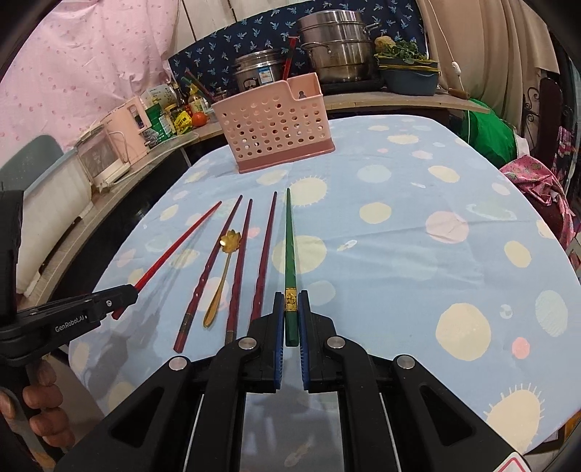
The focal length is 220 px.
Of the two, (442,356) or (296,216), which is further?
(296,216)

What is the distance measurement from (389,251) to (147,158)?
2.559 ft

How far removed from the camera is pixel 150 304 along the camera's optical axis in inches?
8.47

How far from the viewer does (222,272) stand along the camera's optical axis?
8.79 inches

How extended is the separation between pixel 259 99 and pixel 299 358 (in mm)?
353

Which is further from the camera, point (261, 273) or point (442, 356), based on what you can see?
point (261, 273)

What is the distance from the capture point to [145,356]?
16.5cm

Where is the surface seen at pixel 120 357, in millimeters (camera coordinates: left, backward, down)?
(187, -167, 124)

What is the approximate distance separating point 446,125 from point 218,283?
0.887 m

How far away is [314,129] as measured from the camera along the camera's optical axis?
1.123 feet

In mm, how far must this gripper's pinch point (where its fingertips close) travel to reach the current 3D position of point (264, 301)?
61

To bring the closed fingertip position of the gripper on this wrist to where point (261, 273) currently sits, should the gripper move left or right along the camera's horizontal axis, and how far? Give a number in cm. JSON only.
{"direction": "left", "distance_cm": 2.9}

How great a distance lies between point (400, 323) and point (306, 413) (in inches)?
3.47

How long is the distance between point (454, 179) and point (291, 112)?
0.266 meters

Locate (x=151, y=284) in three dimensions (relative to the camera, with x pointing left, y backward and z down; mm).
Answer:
(177, -240, 50)

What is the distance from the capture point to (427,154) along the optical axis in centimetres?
28.9

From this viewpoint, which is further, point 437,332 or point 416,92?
point 416,92

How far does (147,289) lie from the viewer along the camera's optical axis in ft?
0.769

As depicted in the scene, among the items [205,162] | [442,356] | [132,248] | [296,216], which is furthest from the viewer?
[205,162]

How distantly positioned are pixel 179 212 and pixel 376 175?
320mm

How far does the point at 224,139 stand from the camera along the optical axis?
71.7cm

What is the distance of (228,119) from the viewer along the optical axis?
0.331 meters

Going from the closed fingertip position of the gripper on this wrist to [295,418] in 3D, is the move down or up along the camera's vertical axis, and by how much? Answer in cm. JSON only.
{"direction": "down", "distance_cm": 7.3}

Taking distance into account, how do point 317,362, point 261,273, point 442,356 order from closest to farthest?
point 317,362 → point 442,356 → point 261,273

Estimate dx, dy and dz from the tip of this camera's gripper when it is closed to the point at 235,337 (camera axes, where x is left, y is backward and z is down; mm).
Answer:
(46, -34, 37)

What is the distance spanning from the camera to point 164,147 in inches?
24.71

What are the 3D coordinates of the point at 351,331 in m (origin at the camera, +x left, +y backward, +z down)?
(-0.042, -0.146, 0.061)
